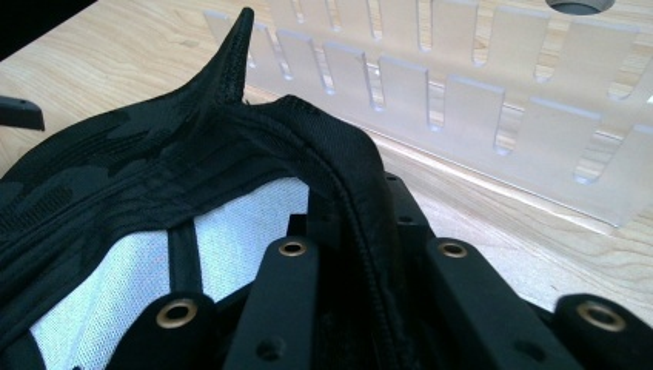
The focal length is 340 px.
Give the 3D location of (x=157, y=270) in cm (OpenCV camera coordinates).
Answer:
(-9.3, 4.8, 18.5)

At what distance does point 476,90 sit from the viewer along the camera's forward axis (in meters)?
0.16

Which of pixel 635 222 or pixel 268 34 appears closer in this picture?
pixel 635 222

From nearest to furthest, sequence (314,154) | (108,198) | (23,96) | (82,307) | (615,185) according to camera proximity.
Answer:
(314,154) → (615,185) → (82,307) → (108,198) → (23,96)

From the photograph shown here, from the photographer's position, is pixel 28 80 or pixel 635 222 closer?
pixel 635 222

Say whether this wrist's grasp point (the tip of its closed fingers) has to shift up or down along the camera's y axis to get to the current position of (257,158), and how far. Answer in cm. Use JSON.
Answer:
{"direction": "up", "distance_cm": 2.1}

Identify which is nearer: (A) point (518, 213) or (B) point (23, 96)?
(A) point (518, 213)

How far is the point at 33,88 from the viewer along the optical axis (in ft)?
1.19

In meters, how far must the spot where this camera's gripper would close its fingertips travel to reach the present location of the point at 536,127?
0.10

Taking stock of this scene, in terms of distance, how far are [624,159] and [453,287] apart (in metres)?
0.14

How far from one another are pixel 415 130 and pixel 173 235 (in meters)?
0.16

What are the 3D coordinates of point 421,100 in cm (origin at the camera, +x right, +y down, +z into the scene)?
(5.3, -4.7, 18.7)

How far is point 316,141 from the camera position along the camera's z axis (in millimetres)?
113

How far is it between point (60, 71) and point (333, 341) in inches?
17.81

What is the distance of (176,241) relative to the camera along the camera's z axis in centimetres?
19.4

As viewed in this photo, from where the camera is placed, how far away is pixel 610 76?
0.18 m

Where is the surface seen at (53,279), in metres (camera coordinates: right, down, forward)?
(-0.161, 0.056, 0.196)

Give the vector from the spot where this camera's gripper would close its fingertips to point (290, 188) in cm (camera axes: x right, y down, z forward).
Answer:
(-2.7, -0.4, 6.3)

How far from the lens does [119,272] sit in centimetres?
18.8

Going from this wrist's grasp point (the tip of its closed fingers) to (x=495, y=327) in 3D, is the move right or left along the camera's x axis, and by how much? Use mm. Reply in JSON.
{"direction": "right", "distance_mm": 18}

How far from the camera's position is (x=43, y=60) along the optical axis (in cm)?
39.2

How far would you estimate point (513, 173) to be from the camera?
0.19m

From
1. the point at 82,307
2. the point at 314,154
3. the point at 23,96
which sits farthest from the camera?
the point at 23,96

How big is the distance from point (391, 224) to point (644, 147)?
0.13m

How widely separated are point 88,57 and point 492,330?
0.47m

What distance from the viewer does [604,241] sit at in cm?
17.3

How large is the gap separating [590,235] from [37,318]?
30.4cm
